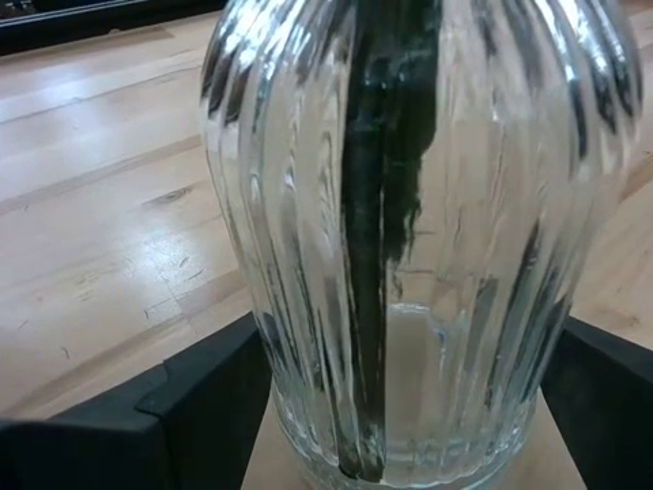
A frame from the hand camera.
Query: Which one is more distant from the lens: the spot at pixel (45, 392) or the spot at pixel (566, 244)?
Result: the spot at pixel (45, 392)
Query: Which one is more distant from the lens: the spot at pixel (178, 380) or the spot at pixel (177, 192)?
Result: the spot at pixel (177, 192)
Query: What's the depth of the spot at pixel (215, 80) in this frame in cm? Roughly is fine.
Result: 7 centimetres
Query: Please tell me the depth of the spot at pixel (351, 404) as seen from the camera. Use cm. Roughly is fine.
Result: 8 centimetres
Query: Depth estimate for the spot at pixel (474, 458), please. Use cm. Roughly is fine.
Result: 9 centimetres
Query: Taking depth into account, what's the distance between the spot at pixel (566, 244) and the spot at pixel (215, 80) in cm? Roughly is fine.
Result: 6 centimetres
